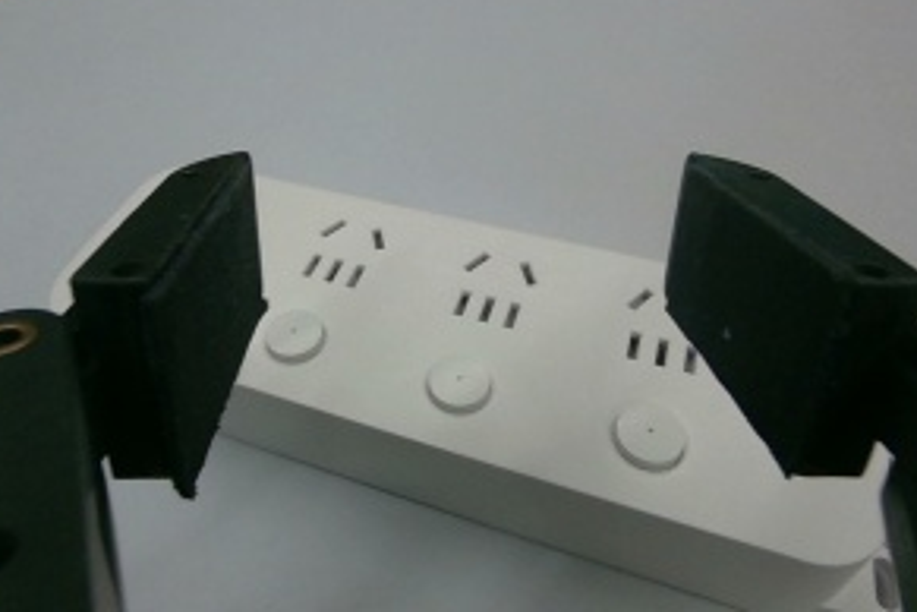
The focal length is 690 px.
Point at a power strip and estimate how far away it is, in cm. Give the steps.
Location: (477, 370)
Edges: (518, 532), (608, 253)
Size in the image = √((608 − 518)² + (532 − 253)²) = 293 px
Physical size ≈ 7.4 cm
Distance from the camera = focal length × physical size / size in the image = 690 × 7.4 / 293 = 17.4 cm
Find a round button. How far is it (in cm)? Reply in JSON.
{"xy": [647, 430], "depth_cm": 14.7}
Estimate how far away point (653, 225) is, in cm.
22.8
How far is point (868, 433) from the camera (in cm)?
8.0
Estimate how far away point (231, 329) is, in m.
0.095
